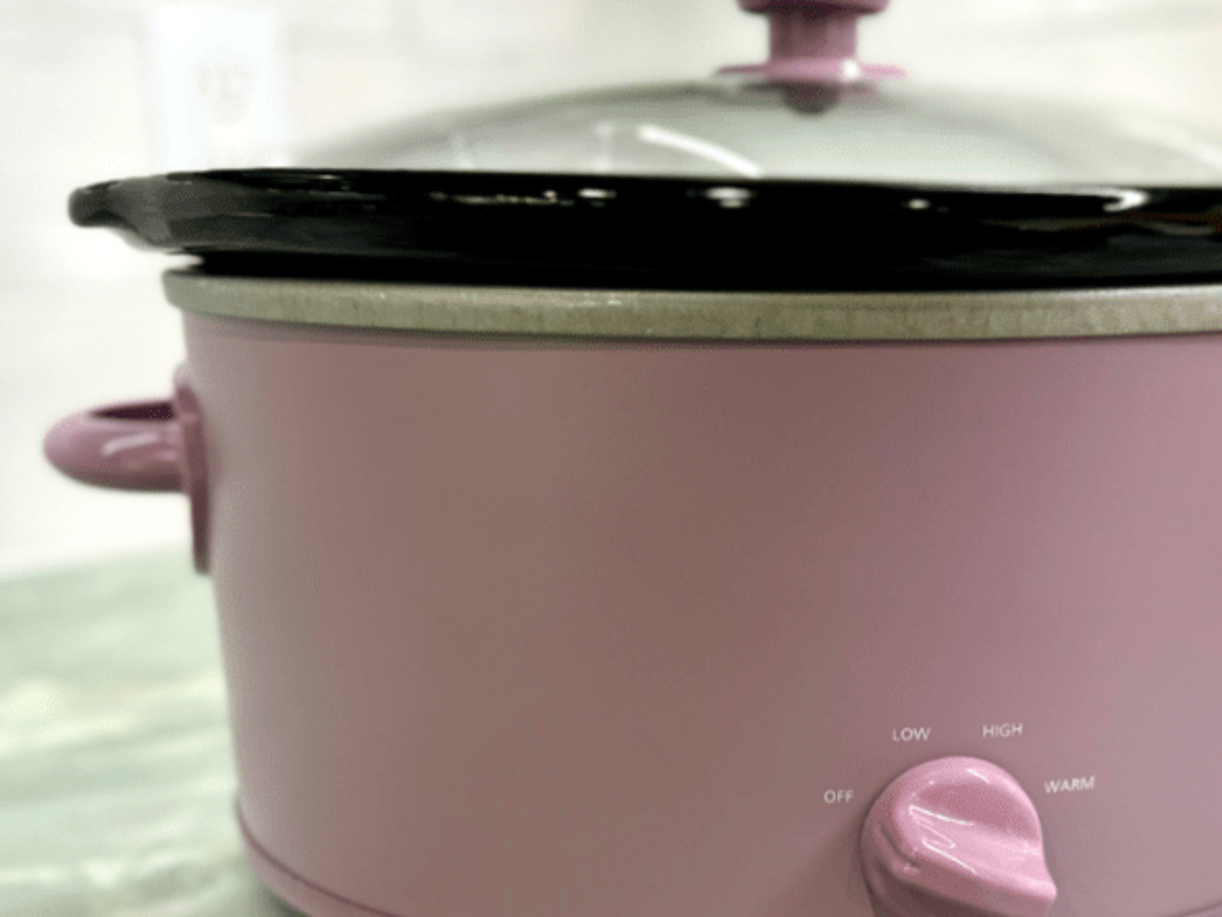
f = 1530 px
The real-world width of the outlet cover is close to 8.0 centimetres.
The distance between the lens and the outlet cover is 90.1 centimetres.
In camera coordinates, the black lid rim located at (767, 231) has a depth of 36.5 centimetres.
